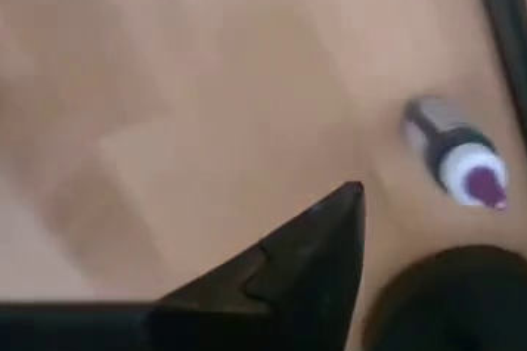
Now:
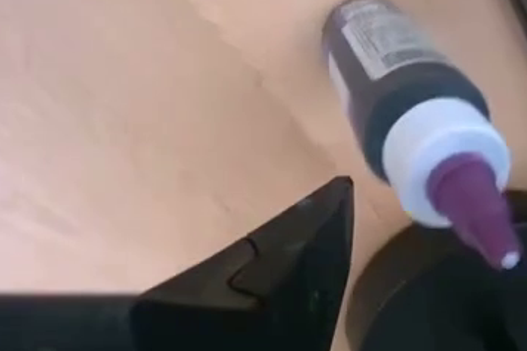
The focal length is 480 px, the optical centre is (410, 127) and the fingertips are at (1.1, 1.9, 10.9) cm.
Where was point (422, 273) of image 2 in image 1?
[424, 289]
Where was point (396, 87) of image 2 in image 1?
[450, 136]
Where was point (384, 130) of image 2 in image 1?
[441, 158]
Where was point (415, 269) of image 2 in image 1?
[416, 287]
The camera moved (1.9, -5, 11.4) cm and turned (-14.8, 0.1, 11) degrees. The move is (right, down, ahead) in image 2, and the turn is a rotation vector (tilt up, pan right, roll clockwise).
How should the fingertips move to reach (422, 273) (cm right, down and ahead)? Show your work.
Same point in image 1: (424, 289)
Lens distortion: small
With the camera's turn undone = (424, 289) rotated by (14.8, -0.1, -11) degrees = (440, 155)
Disparity in y = 155 − 273 = -118 px
Pixels from centre = 155 − 127 = 28 px
Depth = (focal length × move down − pixels from centre × move ahead) / disparity = (480 × (-5) − 28 × 11.4) / (-118) = (-2400 − 319.2) / (-118) = -2719.2 / (-118) = 23.0 cm
Right of the camera = (x − centre x) × depth / focal length = (422 − 410) × 23.0 / 480 = 0.6 cm
Down from the camera = (y − centre y) × depth / focal length = (273 − 127) × 23.0 / 480 = 7.0 cm
Offset = (right, down, depth) − fingertips = (0.6, 7.0, 23.0) − (1.1, 1.9, 10.9) = (-0.5, 5.1, 12.1) cm
Would closing now pinch that exact spot? no
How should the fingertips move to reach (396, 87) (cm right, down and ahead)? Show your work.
Same point in image 1: (450, 136)
Lens distortion: small
With the camera's turn undone = (450, 136) rotated by (14.8, -0.1, -11) degrees = (439, 2)
Disparity in y = 2 − 87 = -85 px
Pixels from centre = 2 − 127 = -125 px
Depth = (focal length × move down − pixels from centre × move ahead) / disparity = (480 × (-5) − (-125) × 11.4) / (-85) = (-2400 − (-1425)) / (-85) = -975 / (-85) = 11.5 cm
Right of the camera = (x − centre x) × depth / focal length = (396 − 410) × 11.5 / 480 = -0.3 cm
Down from the camera = (y − centre y) × depth / focal length = (87 − 127) × 11.5 / 480 = -1.0 cm
Offset = (right, down, depth) − fingertips = (-0.3, -1.0, 11.5) − (1.1, 1.9, 10.9) = (-1.4, -2.9, 0.6) cm
Would closing now pinch that exact spot? no
